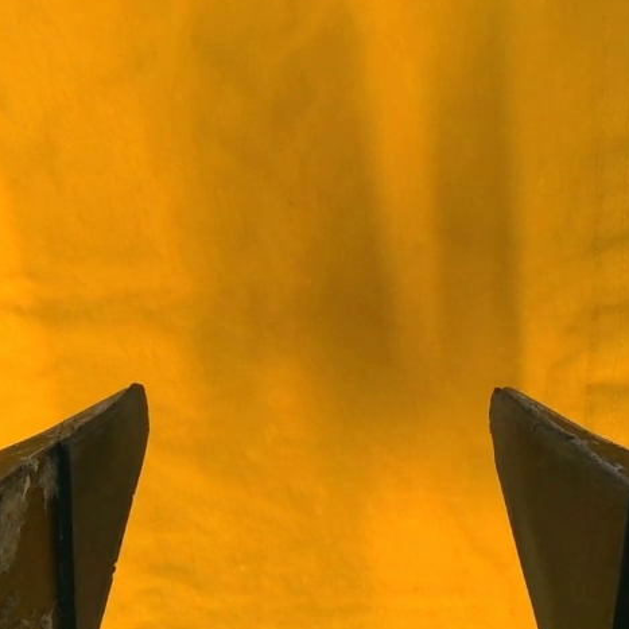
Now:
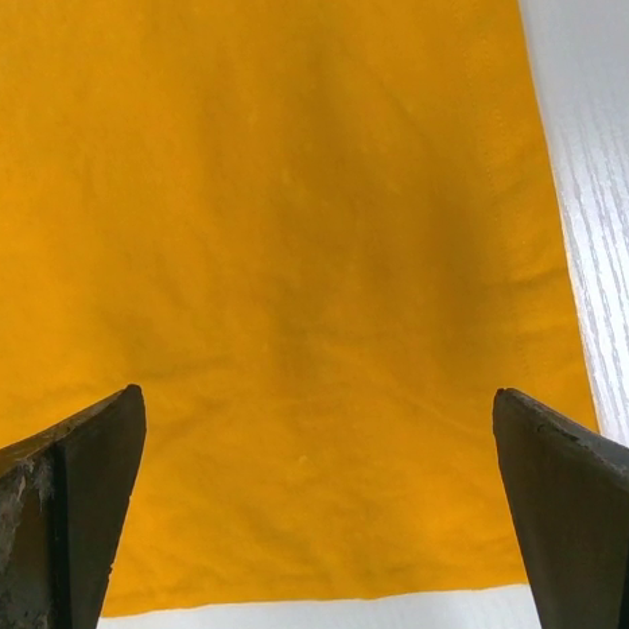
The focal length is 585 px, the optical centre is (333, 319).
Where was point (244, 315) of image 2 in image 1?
[314, 561]
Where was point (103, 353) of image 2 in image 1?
[130, 555]
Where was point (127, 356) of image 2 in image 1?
[159, 564]
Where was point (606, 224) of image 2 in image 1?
out of view
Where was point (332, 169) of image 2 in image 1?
[462, 442]
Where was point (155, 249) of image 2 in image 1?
[223, 466]
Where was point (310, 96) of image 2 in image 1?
[460, 360]
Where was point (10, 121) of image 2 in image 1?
[66, 273]
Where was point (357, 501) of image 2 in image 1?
out of view
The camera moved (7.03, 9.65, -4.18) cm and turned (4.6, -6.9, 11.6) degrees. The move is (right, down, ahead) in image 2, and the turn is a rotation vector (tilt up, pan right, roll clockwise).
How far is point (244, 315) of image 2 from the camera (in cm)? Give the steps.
In image 1: (314, 561)
Lens distortion: small
With the camera's turn undone = (314, 561) rotated by (-4.6, 6.9, -11.6) degrees = (441, 612)
Disparity in y = 612 − 315 = 297 px
Pixels from centre = 612 − 319 = 293 px
Depth = (focal length × move down − pixels from centre × move ahead) / disparity = (585 × 9.65 − 293 × (-4.18)) / 297 = (5645.25 − (-1224.74)) / 297 = 6869.99 / 297 = 23.1 cm
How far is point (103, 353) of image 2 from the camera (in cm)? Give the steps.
In image 1: (130, 555)
Lens distortion: small
With the camera's turn undone = (130, 555) rotated by (-4.6, 6.9, -11.6) degrees = (256, 633)
Disparity in y = 633 − 353 = 280 px
Pixels from centre = 633 − 319 = 314 px
Depth = (focal length × move down − pixels from centre × move ahead) / disparity = (585 × 9.65 − 314 × (-4.18)) / 280 = (5645.25 − (-1312.52)) / 280 = 6957.77 / 280 = 24.8 cm
